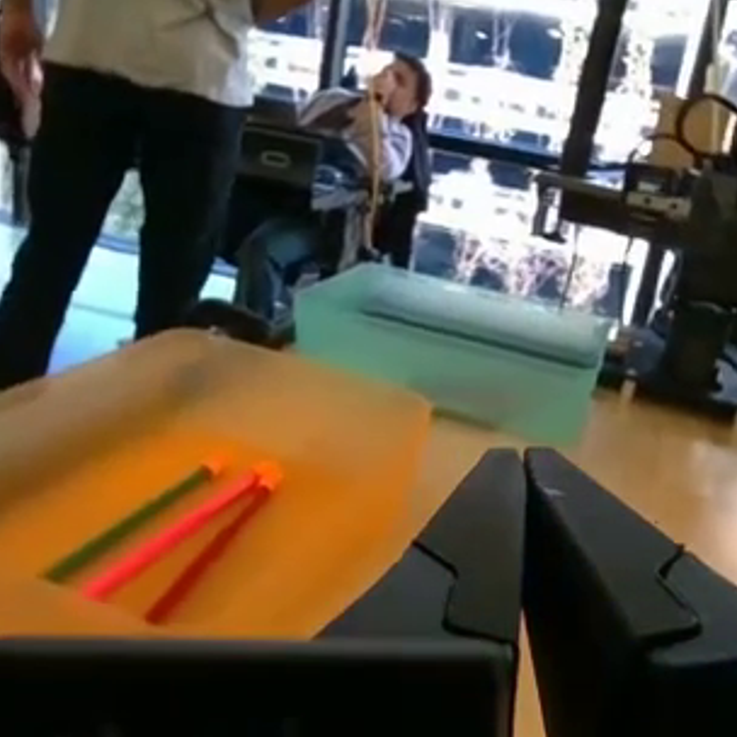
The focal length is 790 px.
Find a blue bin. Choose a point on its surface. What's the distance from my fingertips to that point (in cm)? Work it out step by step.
Where the fingertips would meet: pixel (521, 484), depth ≈ 11.0 cm
Blue bin: pixel (503, 360), depth ≈ 61.7 cm
Ahead = object depth - fingertip depth = 61.7 - 11.0 = 50.7 cm
Right of the fingertips ≈ 3.3 cm
Down from the fingertips ≈ -0.9 cm
Distance = √(ahead² + right² + down²) = √(50.7² + 3.3² + (-0.9)²) = 50.8 cm
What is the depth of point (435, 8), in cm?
301.5
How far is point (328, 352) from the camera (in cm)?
65.3
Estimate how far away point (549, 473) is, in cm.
9.4
